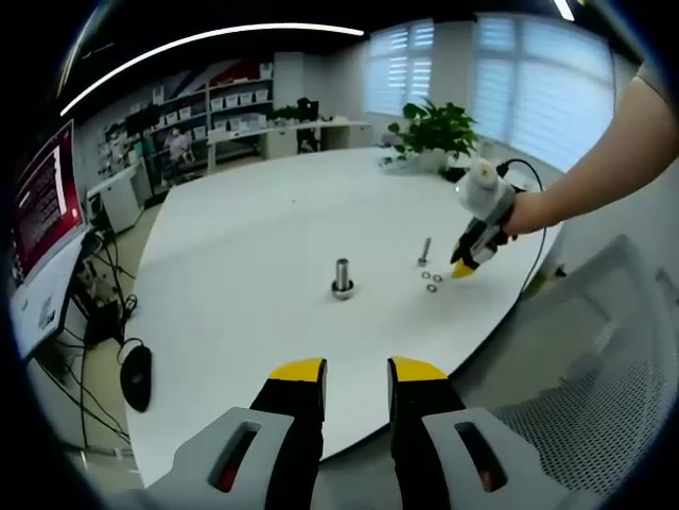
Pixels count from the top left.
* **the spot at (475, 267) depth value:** 33.0 centimetres
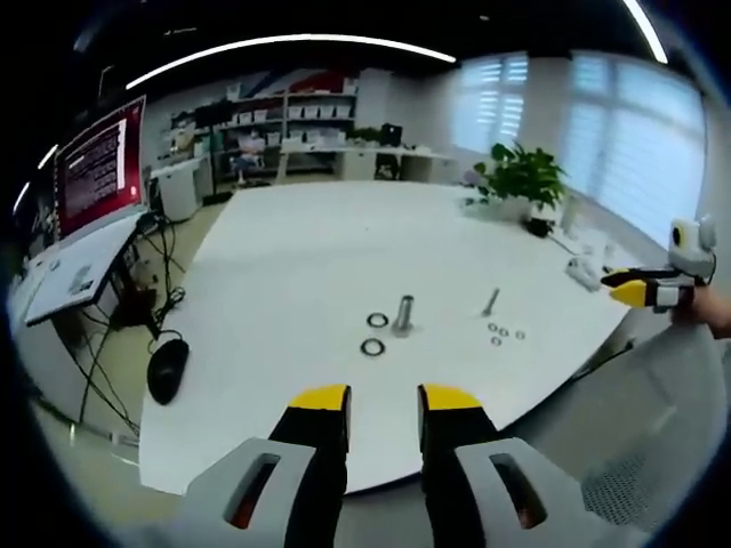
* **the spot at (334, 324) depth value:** 37.4 centimetres
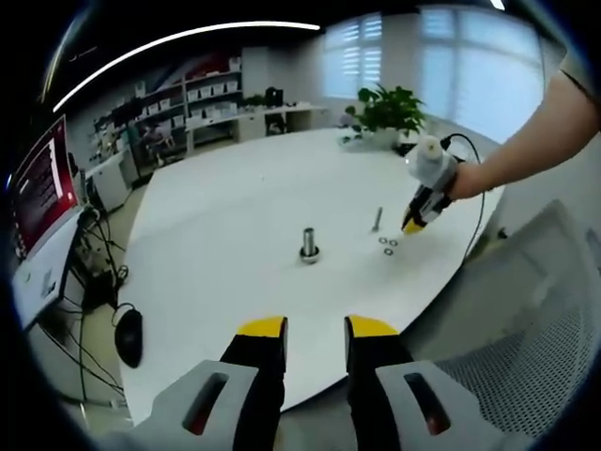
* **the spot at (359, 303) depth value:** 29.7 centimetres
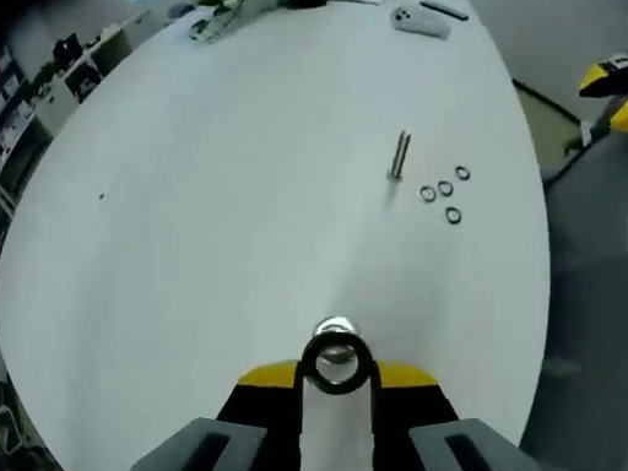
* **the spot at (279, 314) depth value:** 20.8 centimetres
